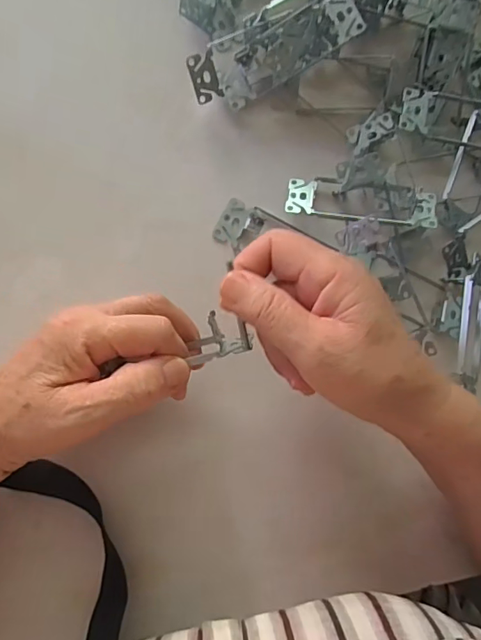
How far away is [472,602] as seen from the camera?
43.8cm

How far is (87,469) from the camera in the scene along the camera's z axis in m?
0.329

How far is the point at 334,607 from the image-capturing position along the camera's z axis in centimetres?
25.5

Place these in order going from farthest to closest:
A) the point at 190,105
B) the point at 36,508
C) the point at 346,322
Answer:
the point at 190,105 > the point at 36,508 > the point at 346,322

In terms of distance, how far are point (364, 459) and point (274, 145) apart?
23.6 centimetres

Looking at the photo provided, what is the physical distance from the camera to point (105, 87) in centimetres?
36.3

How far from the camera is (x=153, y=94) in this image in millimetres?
366

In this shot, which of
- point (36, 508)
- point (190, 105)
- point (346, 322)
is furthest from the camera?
point (190, 105)

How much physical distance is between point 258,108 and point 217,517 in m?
0.298

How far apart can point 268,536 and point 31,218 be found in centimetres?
27.6

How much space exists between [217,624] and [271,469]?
10.6cm

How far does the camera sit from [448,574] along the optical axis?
0.345m

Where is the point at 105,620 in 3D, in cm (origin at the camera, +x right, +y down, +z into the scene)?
(-8.4, 18.7, 30.6)

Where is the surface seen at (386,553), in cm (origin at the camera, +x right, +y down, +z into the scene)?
(10.2, 16.3, 34.4)

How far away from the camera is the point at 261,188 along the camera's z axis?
36.5cm

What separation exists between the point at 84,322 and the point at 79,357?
0.019 meters

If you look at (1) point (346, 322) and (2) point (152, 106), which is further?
(2) point (152, 106)

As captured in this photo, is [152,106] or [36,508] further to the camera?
[152,106]

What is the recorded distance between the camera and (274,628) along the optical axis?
0.250 meters

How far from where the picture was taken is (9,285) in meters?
0.343

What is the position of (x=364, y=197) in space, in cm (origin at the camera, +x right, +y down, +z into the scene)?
(9.3, -9.2, 37.1)

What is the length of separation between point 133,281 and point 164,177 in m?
0.081

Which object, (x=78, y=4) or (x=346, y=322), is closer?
(x=346, y=322)
